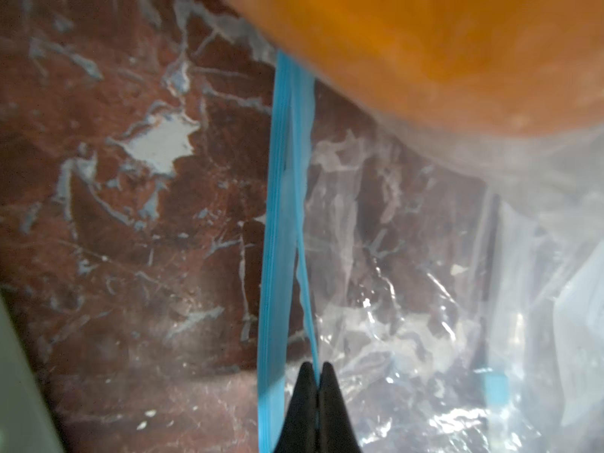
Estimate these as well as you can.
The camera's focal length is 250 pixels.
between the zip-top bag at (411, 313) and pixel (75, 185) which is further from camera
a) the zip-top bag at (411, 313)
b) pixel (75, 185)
a

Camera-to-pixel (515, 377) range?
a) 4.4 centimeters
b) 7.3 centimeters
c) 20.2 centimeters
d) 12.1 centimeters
d

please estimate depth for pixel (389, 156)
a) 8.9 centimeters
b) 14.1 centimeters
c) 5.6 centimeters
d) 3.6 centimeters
a

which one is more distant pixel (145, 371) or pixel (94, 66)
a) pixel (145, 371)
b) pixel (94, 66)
a

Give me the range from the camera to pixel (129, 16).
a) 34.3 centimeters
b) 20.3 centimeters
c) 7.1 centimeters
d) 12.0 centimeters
c

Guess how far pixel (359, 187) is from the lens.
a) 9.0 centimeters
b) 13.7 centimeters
a

